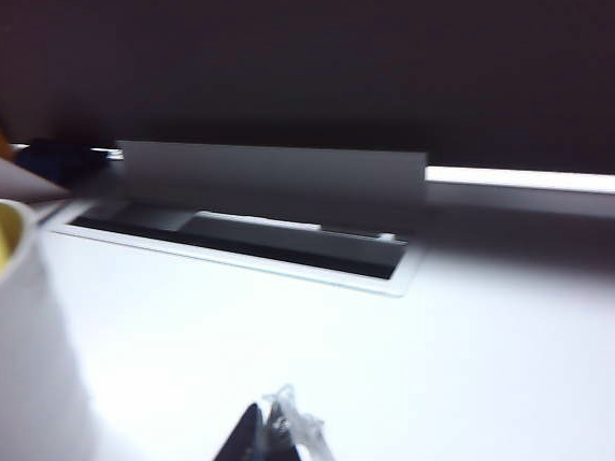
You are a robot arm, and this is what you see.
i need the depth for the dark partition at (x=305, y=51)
16.7 in
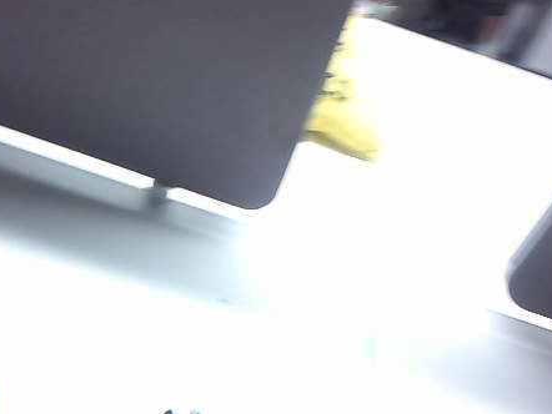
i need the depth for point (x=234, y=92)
16.4 in
